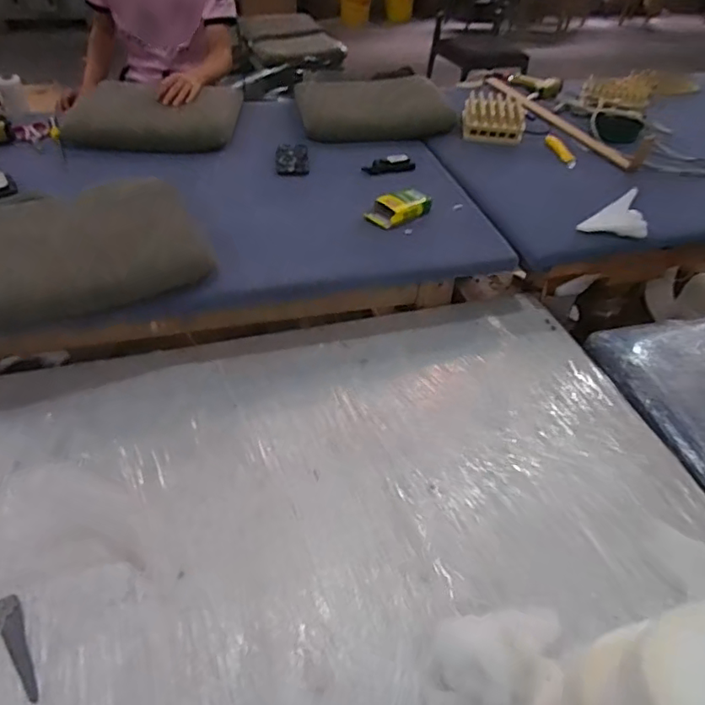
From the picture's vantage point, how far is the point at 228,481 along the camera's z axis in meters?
0.968

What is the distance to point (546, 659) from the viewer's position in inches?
28.08

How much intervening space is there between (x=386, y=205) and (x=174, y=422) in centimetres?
65.9

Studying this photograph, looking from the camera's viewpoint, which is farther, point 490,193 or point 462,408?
point 490,193

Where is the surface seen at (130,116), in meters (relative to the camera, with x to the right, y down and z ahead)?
(-0.607, -0.644, 1.587)

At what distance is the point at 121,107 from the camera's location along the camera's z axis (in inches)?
63.01

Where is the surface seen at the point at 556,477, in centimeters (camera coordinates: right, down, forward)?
(34.4, 21.1, 98.1)

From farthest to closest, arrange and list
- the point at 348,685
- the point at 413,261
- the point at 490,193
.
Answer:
the point at 490,193, the point at 413,261, the point at 348,685

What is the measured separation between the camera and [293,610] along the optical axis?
80.5cm

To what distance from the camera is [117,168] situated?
1508 mm

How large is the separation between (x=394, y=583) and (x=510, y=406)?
42.2cm

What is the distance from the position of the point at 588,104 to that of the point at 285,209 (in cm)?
111.8

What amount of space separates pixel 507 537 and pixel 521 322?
20.98 inches

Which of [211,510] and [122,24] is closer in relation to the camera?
[211,510]

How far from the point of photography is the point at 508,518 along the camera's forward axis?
0.928m

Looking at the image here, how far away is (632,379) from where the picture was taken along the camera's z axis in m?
1.153

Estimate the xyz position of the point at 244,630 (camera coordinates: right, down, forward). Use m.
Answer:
(-0.145, 0.374, 0.782)

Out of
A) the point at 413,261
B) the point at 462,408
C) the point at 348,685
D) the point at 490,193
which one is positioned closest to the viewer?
the point at 348,685

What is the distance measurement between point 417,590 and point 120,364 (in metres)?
0.727

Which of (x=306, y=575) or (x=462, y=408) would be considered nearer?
(x=306, y=575)

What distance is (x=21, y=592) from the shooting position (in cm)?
80.7

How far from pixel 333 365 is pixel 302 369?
6.3cm

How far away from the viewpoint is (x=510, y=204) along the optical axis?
1451 millimetres
